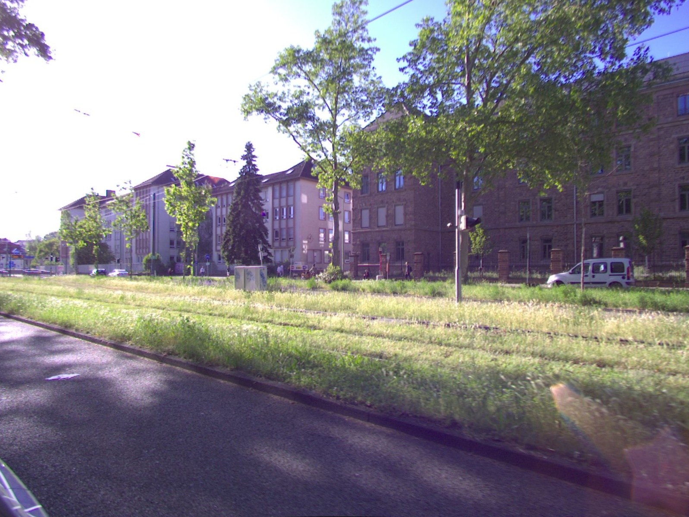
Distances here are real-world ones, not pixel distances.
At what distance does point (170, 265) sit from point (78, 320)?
7402cm

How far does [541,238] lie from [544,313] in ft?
117

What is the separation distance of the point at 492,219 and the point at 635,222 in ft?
41.0

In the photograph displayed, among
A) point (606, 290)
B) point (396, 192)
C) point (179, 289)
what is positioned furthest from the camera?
point (396, 192)

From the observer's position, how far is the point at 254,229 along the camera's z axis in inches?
2268

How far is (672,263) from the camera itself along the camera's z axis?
35528 mm

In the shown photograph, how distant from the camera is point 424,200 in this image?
47021 millimetres

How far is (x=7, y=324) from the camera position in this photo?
11513 millimetres

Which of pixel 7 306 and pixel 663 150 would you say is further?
pixel 663 150

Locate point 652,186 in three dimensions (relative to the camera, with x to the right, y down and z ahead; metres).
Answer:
(25.88, -5.90, 36.53)

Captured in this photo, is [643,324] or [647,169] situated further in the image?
[647,169]

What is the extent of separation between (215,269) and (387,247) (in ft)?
125

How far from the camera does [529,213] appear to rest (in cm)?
4320

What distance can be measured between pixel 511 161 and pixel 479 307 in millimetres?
13182

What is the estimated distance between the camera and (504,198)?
44565 mm

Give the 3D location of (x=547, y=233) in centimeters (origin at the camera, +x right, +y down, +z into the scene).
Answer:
(1962, -238, 4183)

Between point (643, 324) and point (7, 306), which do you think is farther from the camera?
point (7, 306)

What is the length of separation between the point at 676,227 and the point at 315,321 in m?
37.9

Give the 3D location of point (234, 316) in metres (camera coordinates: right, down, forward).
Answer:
(-3.03, 1.54, 11.72)

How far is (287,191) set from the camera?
6465 cm

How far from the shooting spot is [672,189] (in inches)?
1406

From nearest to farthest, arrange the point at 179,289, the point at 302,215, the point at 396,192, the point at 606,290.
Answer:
the point at 606,290 → the point at 179,289 → the point at 396,192 → the point at 302,215

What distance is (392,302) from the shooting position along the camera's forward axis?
42.5 feet
